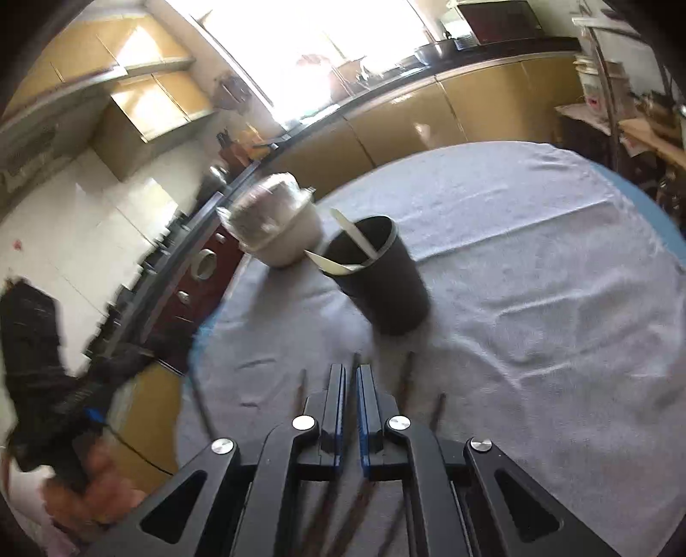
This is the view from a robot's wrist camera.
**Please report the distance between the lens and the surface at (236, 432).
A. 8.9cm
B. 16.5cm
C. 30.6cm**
C

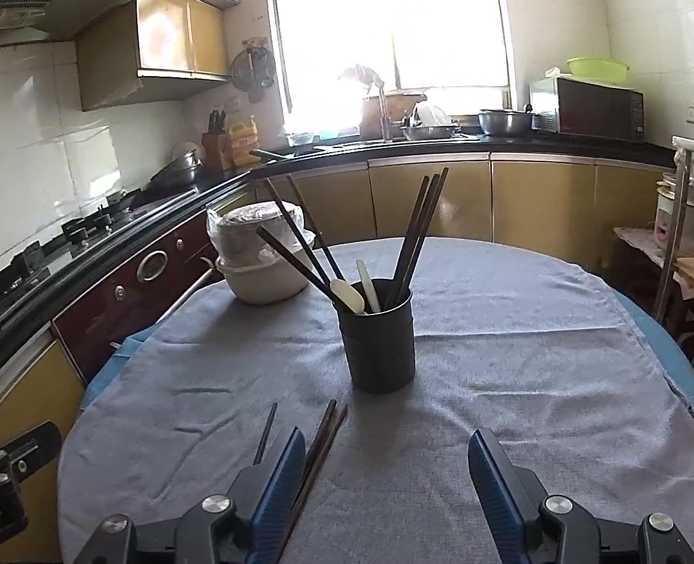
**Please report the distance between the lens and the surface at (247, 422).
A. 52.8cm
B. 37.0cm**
B

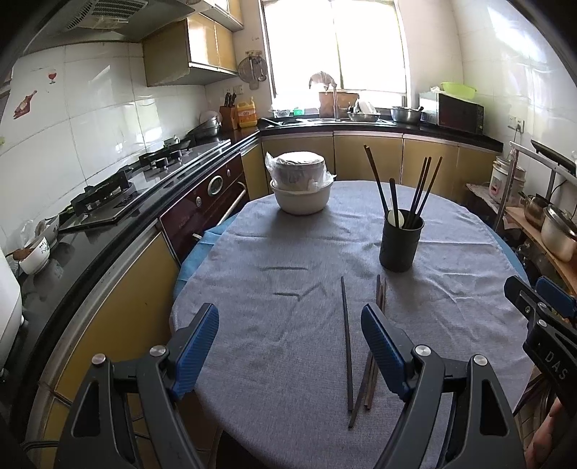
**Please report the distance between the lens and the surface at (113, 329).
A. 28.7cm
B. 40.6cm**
A

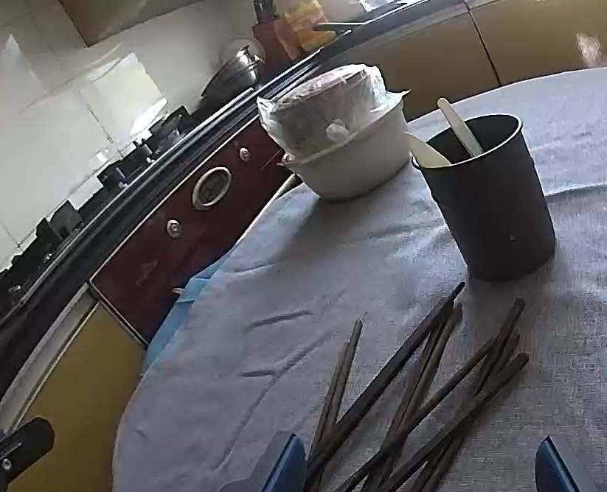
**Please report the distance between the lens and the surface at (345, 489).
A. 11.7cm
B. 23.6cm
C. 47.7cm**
B

